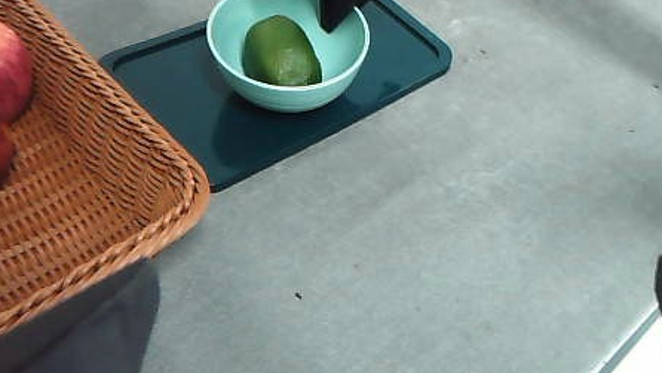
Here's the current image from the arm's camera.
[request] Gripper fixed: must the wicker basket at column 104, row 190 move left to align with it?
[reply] No.
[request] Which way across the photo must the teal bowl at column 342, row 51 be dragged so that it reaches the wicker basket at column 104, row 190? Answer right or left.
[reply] left
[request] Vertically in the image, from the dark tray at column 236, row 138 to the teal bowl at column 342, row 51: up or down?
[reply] up
